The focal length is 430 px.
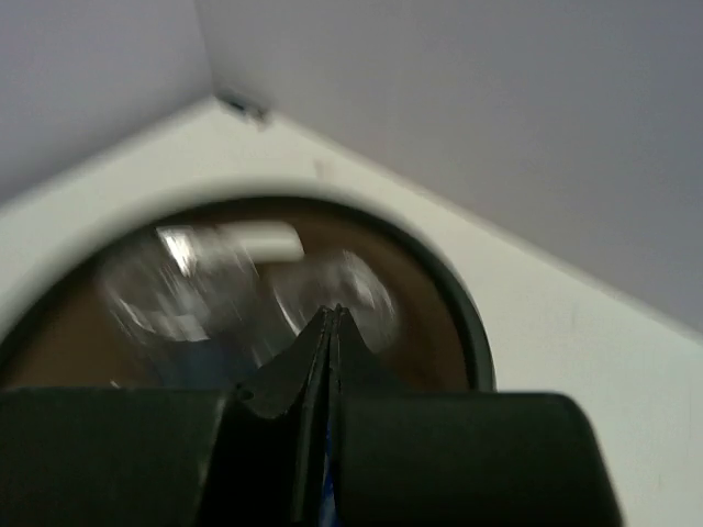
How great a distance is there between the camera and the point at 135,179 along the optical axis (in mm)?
585

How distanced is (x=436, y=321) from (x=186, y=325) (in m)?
0.110

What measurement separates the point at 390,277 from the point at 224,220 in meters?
0.087

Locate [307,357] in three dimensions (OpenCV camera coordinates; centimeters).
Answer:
(-1.0, 2.0, 9.8)

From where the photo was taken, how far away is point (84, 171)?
1.955 ft

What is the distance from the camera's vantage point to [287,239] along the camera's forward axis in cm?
21.9

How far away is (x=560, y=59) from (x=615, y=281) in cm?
25.2

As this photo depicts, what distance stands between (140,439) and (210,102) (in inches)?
30.26

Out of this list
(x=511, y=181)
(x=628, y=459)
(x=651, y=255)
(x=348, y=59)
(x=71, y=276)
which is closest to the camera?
(x=71, y=276)

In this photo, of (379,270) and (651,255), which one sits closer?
(379,270)

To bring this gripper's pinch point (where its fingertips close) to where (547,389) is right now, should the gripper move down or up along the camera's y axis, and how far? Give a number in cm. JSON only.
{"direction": "down", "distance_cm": 9.7}

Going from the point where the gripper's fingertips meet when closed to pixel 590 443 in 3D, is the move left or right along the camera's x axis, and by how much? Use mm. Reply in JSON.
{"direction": "right", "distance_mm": 24}

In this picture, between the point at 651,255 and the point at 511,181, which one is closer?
the point at 651,255

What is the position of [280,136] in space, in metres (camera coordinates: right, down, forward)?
(-0.108, -0.203, 0.652)

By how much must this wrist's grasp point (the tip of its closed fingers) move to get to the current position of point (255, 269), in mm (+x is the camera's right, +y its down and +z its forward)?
(-41, -17, 60)

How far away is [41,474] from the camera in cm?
3.0

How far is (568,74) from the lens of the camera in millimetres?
392

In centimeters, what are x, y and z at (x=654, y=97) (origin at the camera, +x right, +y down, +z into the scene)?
(25.6, -14.7, 36.1)

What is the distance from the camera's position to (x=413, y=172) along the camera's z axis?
0.590m

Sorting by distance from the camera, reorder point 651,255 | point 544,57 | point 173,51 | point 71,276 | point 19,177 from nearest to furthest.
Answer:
point 71,276
point 544,57
point 651,255
point 19,177
point 173,51

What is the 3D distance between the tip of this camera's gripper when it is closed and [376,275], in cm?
6.8

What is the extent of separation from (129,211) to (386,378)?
0.553 metres

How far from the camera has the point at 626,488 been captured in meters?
0.357

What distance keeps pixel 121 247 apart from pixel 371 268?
11.6 centimetres

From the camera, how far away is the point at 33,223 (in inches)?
20.92

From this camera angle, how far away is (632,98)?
37.1cm
